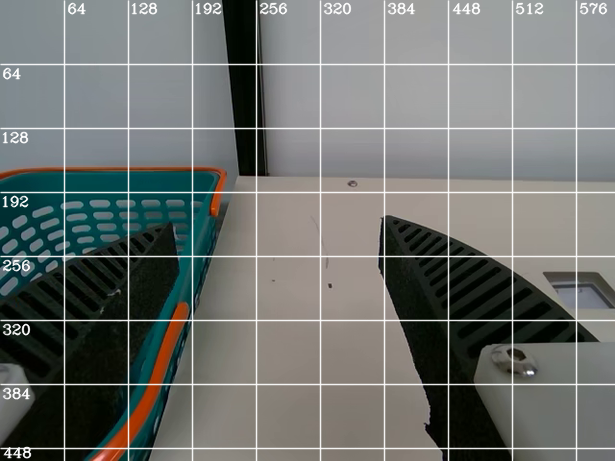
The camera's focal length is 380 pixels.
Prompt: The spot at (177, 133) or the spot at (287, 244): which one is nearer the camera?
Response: The nearer one is the spot at (287, 244).

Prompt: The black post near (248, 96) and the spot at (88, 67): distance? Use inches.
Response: About 9.0 in.

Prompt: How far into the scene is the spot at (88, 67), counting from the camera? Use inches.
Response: 20.2 in from the camera.

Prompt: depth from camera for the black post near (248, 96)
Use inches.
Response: Roughly 19.8 in.

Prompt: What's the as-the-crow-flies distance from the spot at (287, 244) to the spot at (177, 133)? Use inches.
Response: My estimate is 10.5 in.

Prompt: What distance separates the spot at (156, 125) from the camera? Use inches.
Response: Approximately 22.2 in.

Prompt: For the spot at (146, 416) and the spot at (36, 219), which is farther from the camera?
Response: Looks like the spot at (36, 219).

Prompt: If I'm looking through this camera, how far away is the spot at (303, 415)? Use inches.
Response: Roughly 11.6 in.

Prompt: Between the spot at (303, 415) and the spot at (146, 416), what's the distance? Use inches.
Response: About 4.7 in, straight-line.

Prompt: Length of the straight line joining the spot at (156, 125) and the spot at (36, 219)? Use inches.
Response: Just about 8.1 in.

